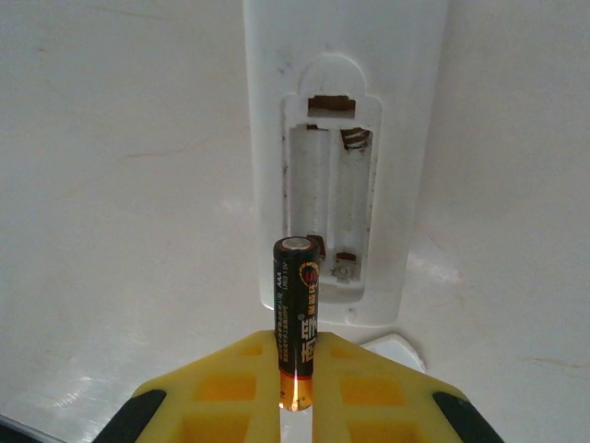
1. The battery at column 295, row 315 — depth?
That's 7.8 centimetres.
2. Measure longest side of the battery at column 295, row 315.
I'd put the battery at column 295, row 315 at 4.2 centimetres.
